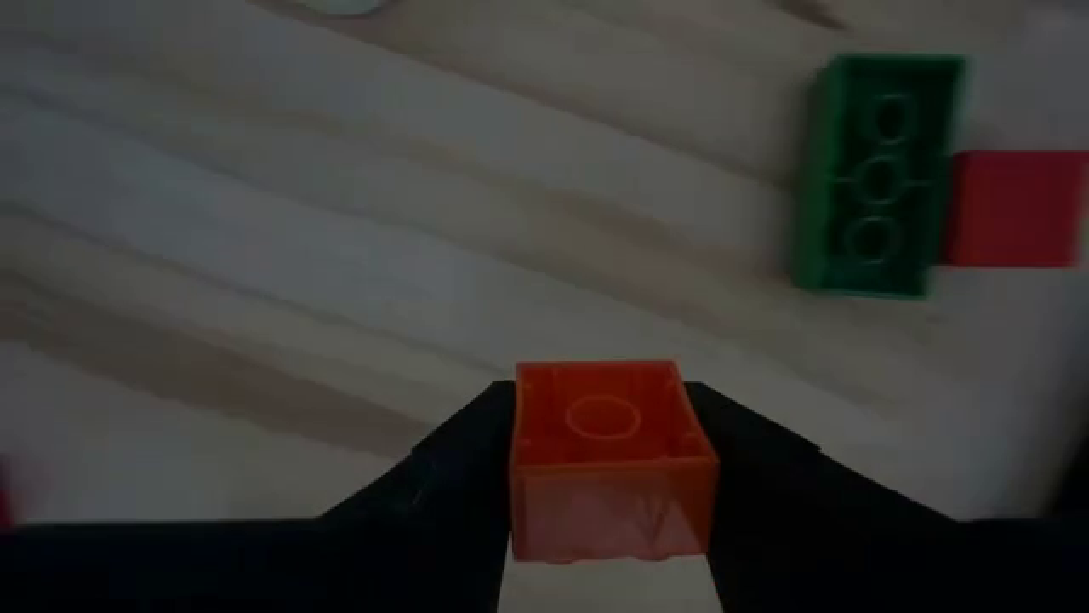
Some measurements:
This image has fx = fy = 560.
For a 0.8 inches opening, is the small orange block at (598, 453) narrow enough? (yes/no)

No.

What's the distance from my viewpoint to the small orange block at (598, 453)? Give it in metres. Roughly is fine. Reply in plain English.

Relative to the camera, the small orange block at (598, 453) sits at a depth of 0.09 metres.

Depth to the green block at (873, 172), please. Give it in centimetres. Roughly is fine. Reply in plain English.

Along the camera's viewing axis, the green block at (873, 172) is 15 centimetres out.

